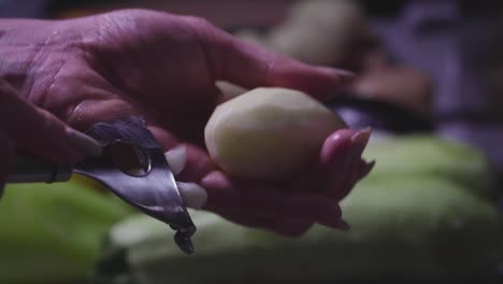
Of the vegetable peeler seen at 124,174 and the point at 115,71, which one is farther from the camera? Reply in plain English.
Given the point at 115,71 and the vegetable peeler seen at 124,174, the farther one from the lens is the point at 115,71.
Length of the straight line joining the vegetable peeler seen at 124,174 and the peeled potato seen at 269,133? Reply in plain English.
The direct distance between the vegetable peeler seen at 124,174 and the peeled potato seen at 269,133 works out to 85 mm.
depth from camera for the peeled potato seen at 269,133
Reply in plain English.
Seen from the camera, the peeled potato seen at 269,133 lies at a depth of 530 mm.
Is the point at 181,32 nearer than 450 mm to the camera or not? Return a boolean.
false
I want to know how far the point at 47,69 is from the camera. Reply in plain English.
From the lens, the point at 47,69 is about 538 mm away.
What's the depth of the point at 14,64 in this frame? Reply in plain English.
The z-distance from the camera to the point at 14,64 is 536 mm.
